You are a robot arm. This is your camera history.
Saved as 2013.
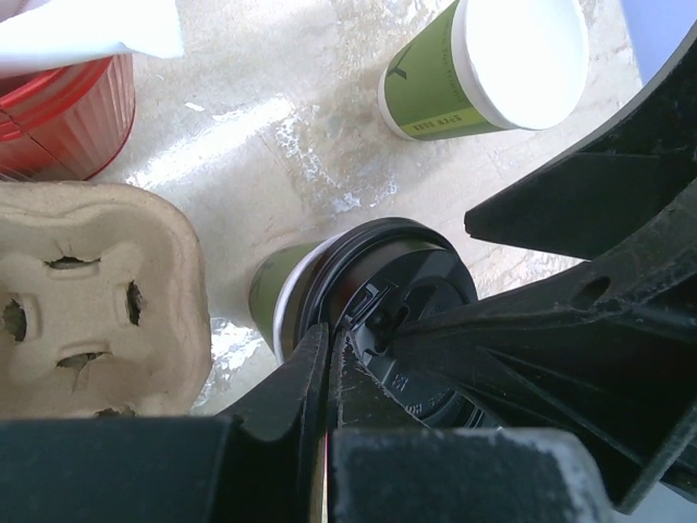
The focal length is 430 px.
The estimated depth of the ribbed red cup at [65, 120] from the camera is 12cm.
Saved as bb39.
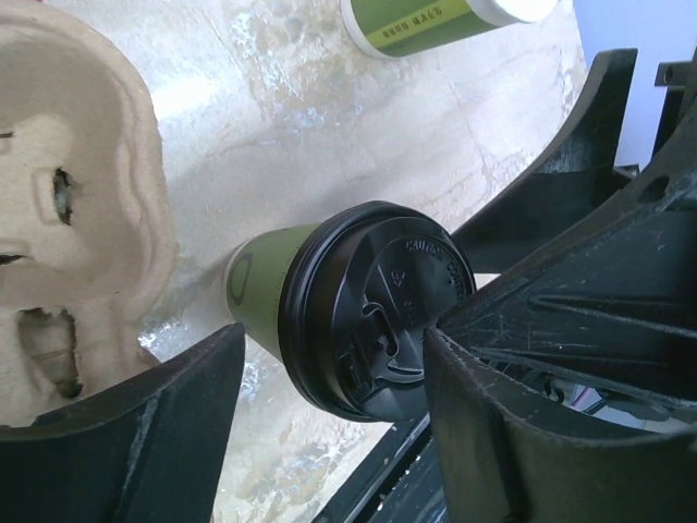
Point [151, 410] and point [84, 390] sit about 8cm from each other.
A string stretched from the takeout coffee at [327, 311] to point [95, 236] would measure 9cm.
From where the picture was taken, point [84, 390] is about 14cm away.
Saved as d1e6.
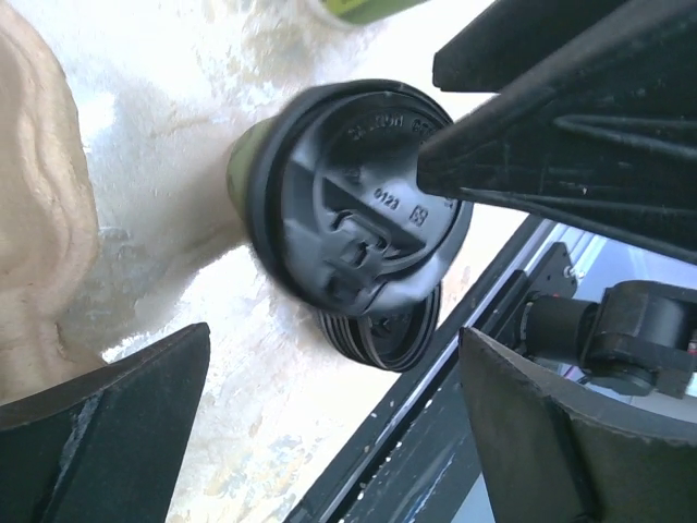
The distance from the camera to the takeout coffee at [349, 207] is 14cm.
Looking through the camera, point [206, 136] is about 23cm away.
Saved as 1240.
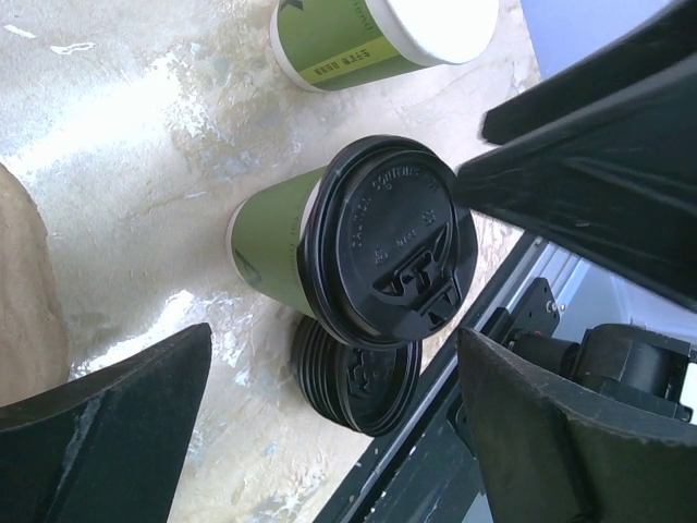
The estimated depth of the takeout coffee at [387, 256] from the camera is 17cm.
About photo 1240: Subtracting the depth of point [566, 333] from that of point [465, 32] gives -33cm.
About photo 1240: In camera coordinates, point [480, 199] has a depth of 14cm.
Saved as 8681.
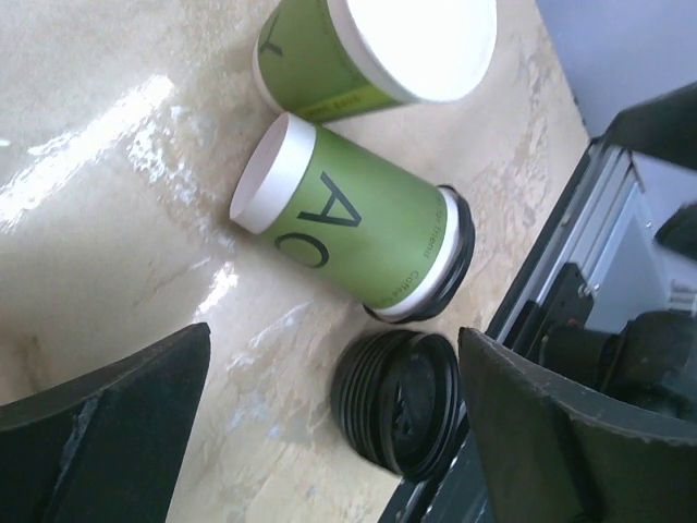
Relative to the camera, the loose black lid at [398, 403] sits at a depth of 26cm.
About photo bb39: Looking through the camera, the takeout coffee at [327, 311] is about 14cm away.
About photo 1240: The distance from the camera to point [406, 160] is 17cm.
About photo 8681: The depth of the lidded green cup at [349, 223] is 20cm.
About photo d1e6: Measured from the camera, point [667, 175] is 9cm away.
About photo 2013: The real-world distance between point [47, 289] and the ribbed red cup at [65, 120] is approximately 10cm.
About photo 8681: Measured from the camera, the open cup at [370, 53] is 16cm away.
